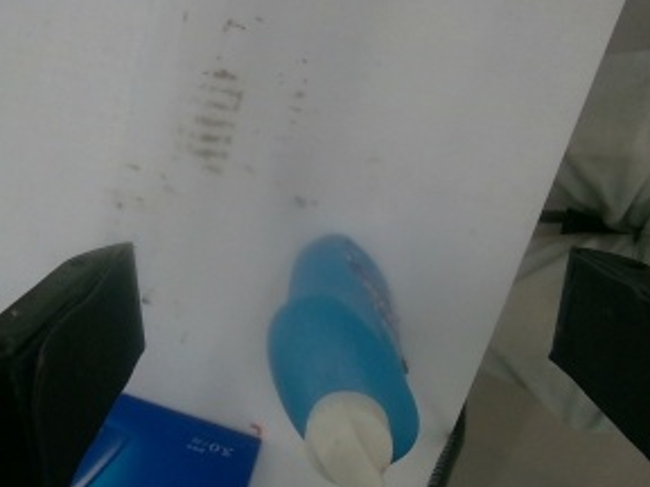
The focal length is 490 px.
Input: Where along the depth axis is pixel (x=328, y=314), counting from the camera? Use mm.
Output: 217 millimeters.
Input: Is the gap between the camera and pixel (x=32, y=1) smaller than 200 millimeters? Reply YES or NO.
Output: NO.
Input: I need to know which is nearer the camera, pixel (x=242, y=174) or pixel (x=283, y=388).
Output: Pixel (x=283, y=388).
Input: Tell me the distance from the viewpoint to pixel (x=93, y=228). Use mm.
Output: 366 millimeters.
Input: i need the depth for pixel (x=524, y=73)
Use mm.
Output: 328 millimeters.
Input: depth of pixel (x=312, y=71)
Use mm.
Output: 334 millimeters.
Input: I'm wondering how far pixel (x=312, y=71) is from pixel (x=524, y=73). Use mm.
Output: 141 millimeters.
